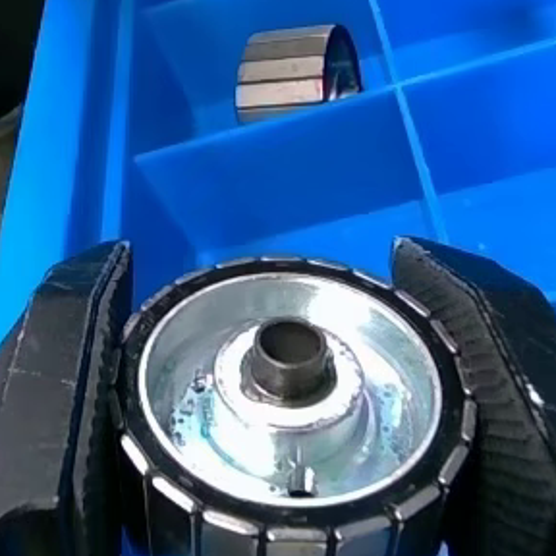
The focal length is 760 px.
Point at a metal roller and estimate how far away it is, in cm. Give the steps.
Position in the image: (296, 425)
Opposite edges: (120, 452), (466, 452)
Size in pixels = 466 − 120 = 346 px
Real size ≈ 3.1 cm
Depth = focal length × real size ÷ size in pixels = 760 × 3.1 ÷ 346 = 6.8 cm
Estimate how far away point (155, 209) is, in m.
0.15
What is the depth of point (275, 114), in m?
0.16
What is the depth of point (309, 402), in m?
0.07
